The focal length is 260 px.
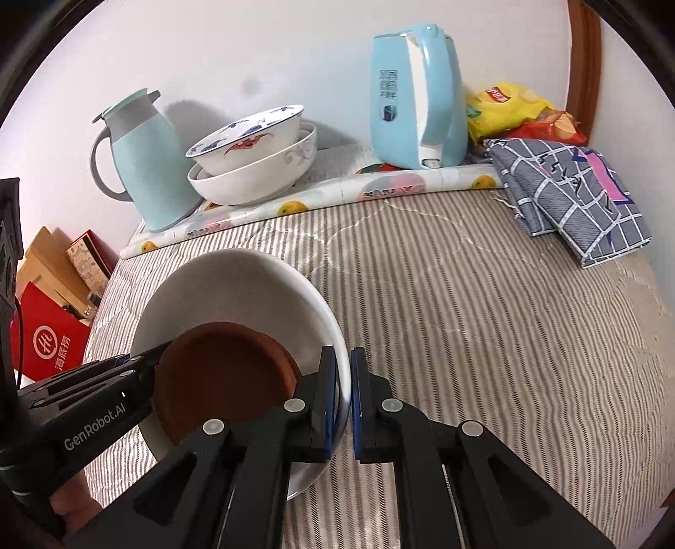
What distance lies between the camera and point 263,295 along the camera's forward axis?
133 mm

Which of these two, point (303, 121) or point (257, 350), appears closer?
point (257, 350)

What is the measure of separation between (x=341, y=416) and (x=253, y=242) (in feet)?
0.855

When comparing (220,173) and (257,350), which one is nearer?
(257,350)

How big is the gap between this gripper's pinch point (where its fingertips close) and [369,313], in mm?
96

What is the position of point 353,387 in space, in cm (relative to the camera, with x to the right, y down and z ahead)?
(0.4, 3.6, 9.0)

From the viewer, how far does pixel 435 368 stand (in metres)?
0.185

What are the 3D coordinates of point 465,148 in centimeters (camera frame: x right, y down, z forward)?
(18.0, -20.5, 31.1)

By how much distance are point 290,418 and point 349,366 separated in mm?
38

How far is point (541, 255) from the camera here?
0.745 ft

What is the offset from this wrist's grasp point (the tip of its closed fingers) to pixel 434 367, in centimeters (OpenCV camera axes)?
(7.0, 2.5, 5.6)

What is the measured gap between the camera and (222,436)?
0.061 meters

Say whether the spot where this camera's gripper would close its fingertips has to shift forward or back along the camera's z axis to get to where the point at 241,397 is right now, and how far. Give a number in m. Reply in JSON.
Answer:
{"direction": "back", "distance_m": 0.020}

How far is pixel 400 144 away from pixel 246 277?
0.283 meters

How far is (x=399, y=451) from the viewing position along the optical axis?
62mm

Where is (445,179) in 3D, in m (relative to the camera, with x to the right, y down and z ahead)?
(0.127, -0.133, 0.282)

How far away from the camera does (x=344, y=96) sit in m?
0.358

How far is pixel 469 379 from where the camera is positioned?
174 millimetres

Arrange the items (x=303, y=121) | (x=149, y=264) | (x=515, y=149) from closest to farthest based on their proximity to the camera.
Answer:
(x=515, y=149), (x=149, y=264), (x=303, y=121)

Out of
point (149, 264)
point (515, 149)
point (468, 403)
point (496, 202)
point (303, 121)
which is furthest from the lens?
point (303, 121)

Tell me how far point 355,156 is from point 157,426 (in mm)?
426

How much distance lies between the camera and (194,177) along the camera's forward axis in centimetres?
30.6

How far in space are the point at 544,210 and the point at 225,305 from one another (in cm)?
31.6

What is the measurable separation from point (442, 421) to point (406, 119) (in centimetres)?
32.5

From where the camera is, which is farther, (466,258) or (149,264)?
(149,264)

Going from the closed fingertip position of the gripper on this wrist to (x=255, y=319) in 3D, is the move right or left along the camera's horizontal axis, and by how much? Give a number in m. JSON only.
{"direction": "left", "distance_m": 0.051}

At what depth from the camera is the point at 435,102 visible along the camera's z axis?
0.201 m
